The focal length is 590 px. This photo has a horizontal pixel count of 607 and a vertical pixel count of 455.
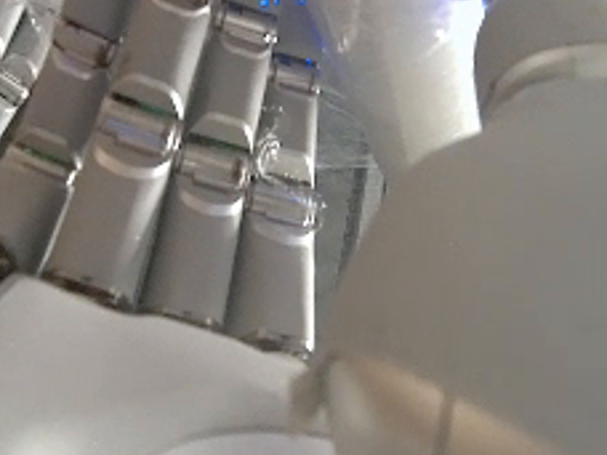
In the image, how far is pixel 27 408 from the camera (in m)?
0.06

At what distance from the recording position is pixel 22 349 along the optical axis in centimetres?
6.6

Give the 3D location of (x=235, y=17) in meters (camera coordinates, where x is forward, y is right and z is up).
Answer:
(0.114, -0.014, 0.039)

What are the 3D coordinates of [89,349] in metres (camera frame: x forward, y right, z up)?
(0.069, -0.026, -0.013)

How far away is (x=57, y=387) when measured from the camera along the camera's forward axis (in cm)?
6.4

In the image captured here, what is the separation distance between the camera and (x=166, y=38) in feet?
0.34

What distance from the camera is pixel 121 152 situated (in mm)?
99

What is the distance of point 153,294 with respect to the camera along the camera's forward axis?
0.10 metres

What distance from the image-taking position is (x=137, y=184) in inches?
3.88

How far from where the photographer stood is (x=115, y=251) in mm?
93

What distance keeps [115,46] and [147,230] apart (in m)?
0.04

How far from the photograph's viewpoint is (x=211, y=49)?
11.2 centimetres

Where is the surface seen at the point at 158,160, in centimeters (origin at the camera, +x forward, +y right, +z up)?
(10.1, -2.6, 1.1)
